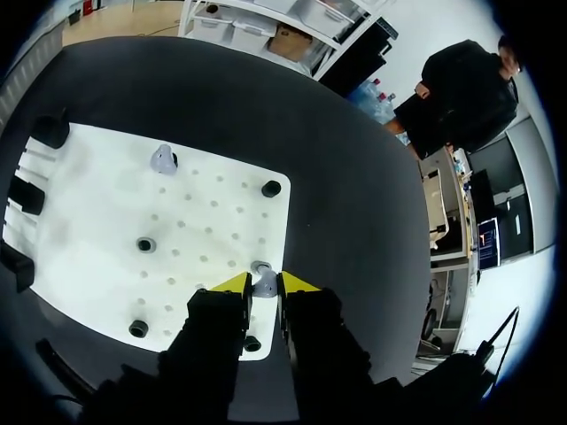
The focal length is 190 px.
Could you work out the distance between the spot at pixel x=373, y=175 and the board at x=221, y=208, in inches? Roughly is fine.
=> 8 in
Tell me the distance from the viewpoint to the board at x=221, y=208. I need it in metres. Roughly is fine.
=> 0.13 m
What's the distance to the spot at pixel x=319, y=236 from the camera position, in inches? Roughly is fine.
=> 7 in
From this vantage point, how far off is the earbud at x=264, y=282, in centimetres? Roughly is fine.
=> 9 cm
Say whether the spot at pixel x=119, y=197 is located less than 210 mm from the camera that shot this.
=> yes
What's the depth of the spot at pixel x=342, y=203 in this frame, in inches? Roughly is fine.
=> 8 in
